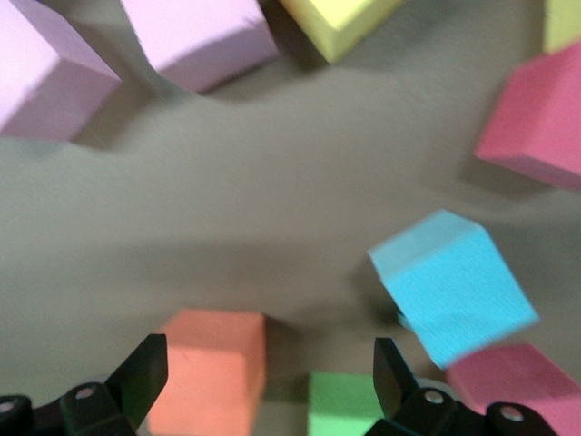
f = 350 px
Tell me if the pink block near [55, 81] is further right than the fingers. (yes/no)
no
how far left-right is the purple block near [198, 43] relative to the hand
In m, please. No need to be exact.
left 0.04
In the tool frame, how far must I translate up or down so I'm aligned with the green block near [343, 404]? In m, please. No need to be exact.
down 0.06
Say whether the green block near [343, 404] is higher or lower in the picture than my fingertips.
lower
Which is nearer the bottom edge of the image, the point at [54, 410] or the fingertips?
the point at [54, 410]
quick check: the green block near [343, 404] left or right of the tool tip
right
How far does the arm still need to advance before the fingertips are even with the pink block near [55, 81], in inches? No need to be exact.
2
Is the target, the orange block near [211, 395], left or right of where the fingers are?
left
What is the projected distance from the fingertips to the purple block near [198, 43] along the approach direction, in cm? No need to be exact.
3
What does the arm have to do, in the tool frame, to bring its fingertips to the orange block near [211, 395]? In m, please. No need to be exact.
left 0.04, down 0.04, forward 0.04
